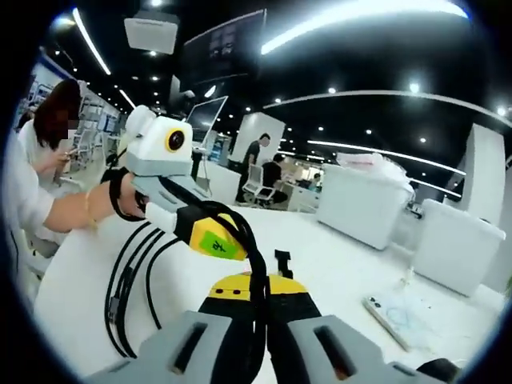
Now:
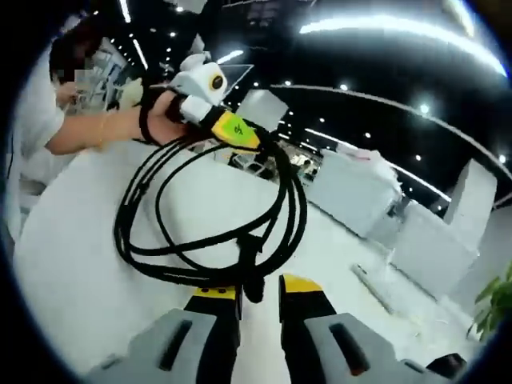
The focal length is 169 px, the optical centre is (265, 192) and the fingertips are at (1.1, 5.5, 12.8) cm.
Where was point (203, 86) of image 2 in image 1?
[157, 154]
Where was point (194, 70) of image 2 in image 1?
[145, 135]
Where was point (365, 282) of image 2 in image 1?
[378, 319]
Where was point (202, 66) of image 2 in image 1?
[154, 125]
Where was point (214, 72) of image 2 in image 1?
[167, 129]
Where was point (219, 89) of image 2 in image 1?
[181, 147]
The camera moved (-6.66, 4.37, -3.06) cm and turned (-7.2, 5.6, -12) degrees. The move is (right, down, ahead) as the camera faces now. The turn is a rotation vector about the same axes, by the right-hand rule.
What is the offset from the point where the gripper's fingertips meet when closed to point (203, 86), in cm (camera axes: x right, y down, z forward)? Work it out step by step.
Match in image 1: (157, 154)
Lens distortion: too large to triangulate
Estimated depth ≈ 18.9 cm
Right of the camera ≈ -8.5 cm
Down from the camera ≈ -14.6 cm
Offset = (right, down, depth) − fingertips = (-8.5, -14.6, 18.9) − (1.1, 5.5, 12.8) = (-9.6, -20.1, 6.1) cm
If I closed now, would that point be between the fingertips? no
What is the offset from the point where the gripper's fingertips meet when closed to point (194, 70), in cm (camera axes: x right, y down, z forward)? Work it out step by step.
Match in image 1: (145, 135)
Lens distortion: too large to triangulate
Estimated depth ≈ 17.6 cm
Right of the camera ≈ -9.9 cm
Down from the camera ≈ -17.2 cm
Offset = (right, down, depth) − fingertips = (-9.9, -17.2, 17.6) − (1.1, 5.5, 12.8) = (-11.0, -22.7, 4.8) cm
If I closed now, would that point be between the fingertips? no
